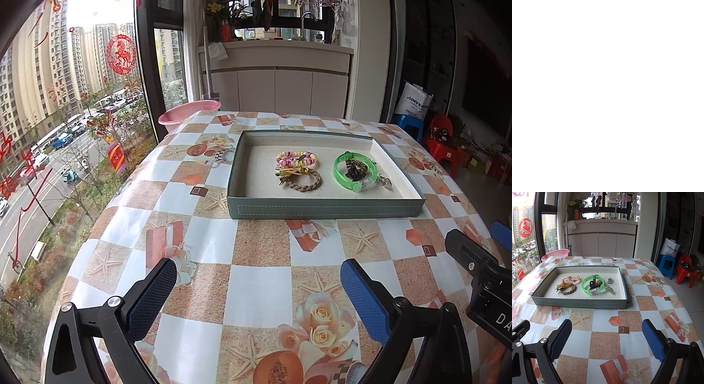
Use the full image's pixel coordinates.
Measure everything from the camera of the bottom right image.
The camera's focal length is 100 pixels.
Could you estimate how far the blue stool located at (666,265) is from the camera (mm)? Just the number. 1531
Is the shallow grey-green tray located at (579,303) further back in the scene than the surface at (608,271)? No.
From the camera's point of view, is the surface at (531,325) or the surface at (567,215) farther away? surface at (567,215)
Find the depth of the surface at (629,354). (in mm) Just the number. 163
